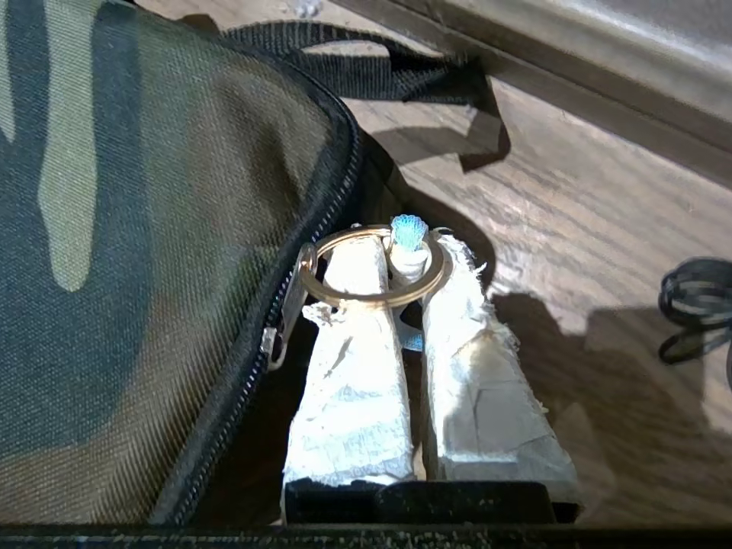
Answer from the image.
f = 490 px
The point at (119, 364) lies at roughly 14.5 centimetres from the camera.
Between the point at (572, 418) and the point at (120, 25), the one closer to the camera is the point at (120, 25).
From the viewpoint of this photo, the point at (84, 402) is 14.8 centimetres away.
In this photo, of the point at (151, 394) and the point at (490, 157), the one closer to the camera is the point at (151, 394).
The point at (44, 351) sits 15.4 centimetres from the camera.
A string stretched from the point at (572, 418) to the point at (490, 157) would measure 15.4 centimetres.
